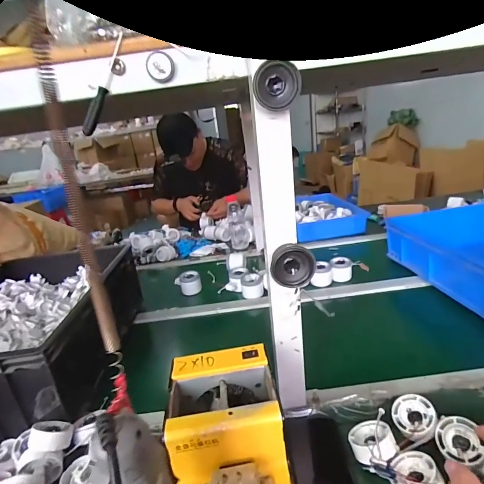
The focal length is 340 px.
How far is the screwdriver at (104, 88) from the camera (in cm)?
39.5
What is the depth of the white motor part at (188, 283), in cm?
98.0
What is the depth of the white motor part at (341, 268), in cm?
92.6
